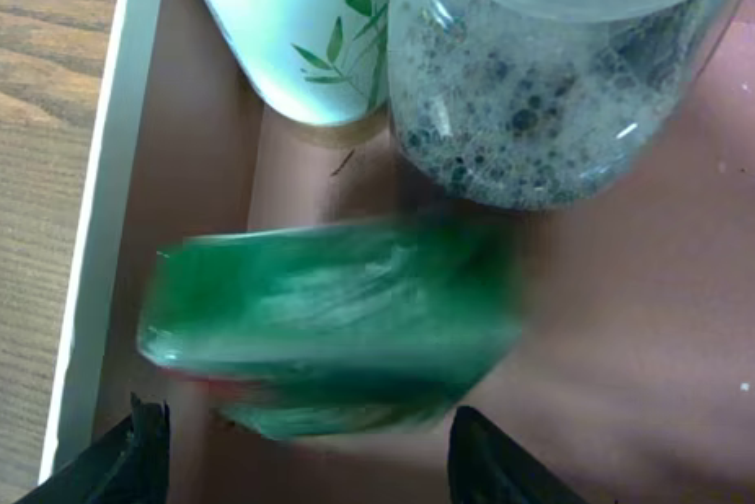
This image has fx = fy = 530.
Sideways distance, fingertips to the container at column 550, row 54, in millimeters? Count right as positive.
30
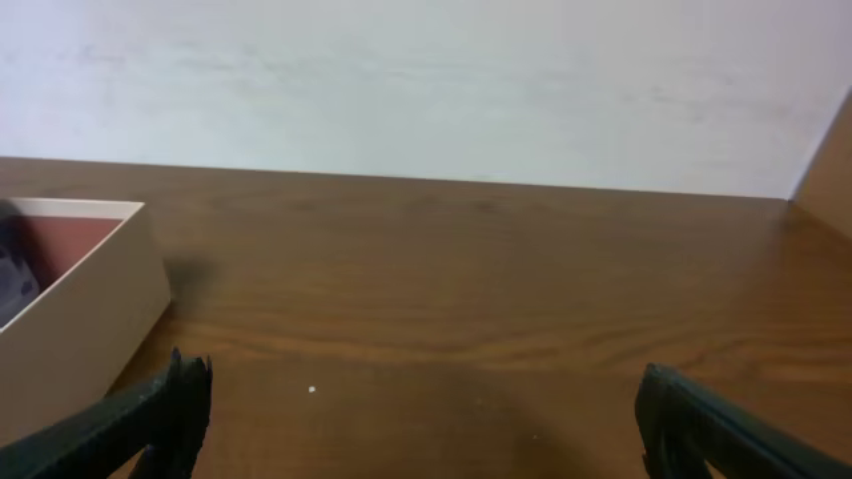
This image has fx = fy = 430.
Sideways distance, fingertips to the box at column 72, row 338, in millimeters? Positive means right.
-203
